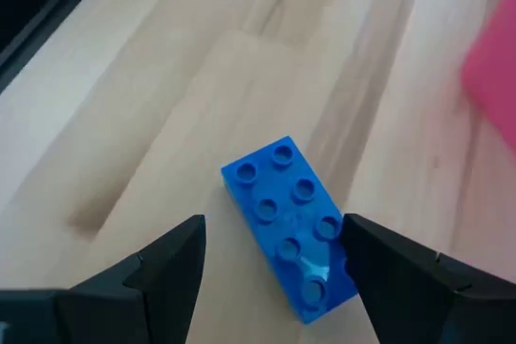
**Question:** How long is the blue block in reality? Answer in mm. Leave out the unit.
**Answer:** 55

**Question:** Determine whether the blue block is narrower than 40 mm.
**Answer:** yes

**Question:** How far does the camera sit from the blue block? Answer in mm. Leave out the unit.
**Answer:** 101

